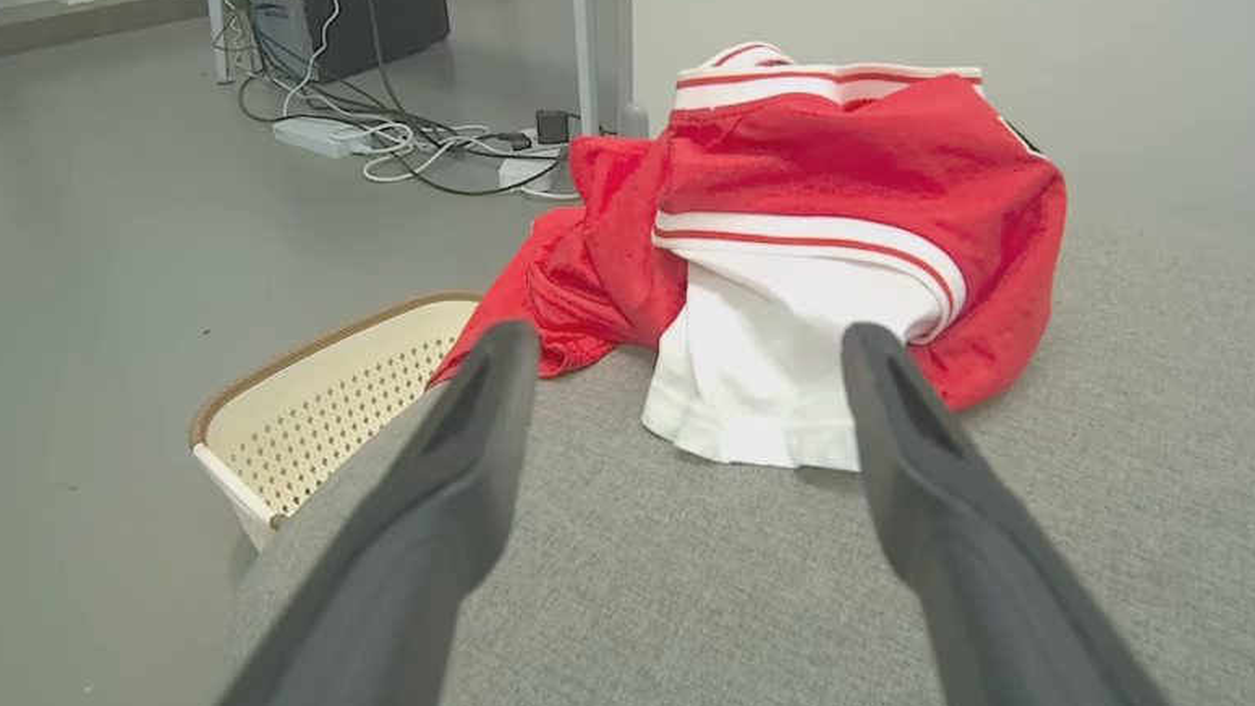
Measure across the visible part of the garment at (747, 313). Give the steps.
Real span ≈ 17.0 cm
Edges: (730, 460), (780, 52)
Span in pixels = sqrt((780 - 730)^2 + (460 - 52)^2) = 411 px
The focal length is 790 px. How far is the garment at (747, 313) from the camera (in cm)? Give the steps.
Distance from the camera = focal length * real span / span in pixels = 790 * 17.0 / 411 = 32.7 cm
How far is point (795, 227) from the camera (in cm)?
30.9
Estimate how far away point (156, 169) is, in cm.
157.1
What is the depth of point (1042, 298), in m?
0.310
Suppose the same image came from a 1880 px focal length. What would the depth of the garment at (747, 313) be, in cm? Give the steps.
Distance from the camera = focal length * real span / span in pixels = 1880 * 17.0 / 411 = 77.8 cm
